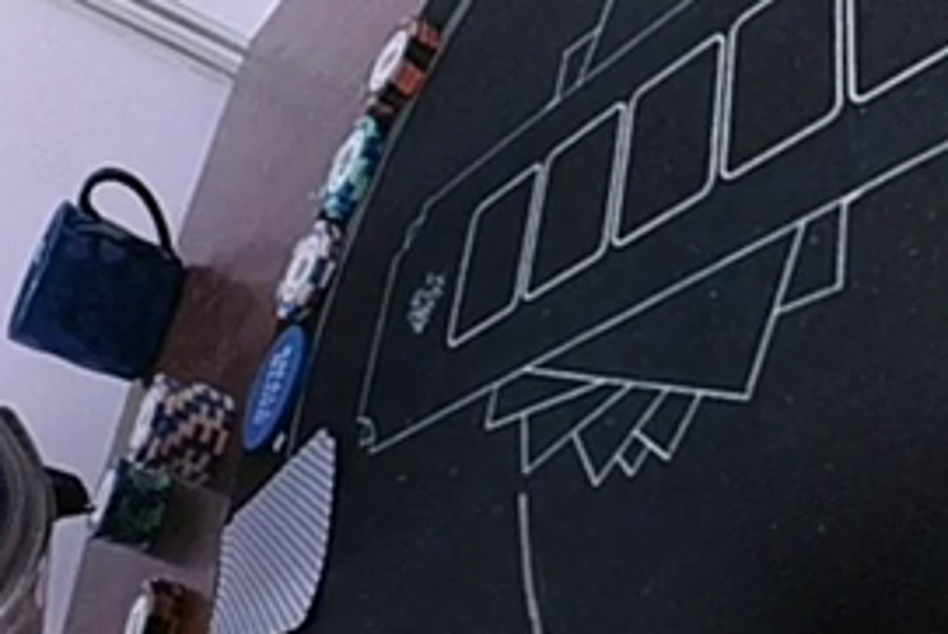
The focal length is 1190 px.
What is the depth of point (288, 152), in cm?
57.6
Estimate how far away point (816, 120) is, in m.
0.219
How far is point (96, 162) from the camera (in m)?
0.795
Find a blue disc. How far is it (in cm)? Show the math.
Pixel: (281, 373)
Endpoints: (254, 451), (295, 328)
Apparent span = sqrt((295 - 254)^2 + (451 - 328)^2) = 130 px
Actual span: about 4.7 cm
Depth = focal length * actual span / apparent span = 1190 * 4.7 / 130 = 43.0 cm
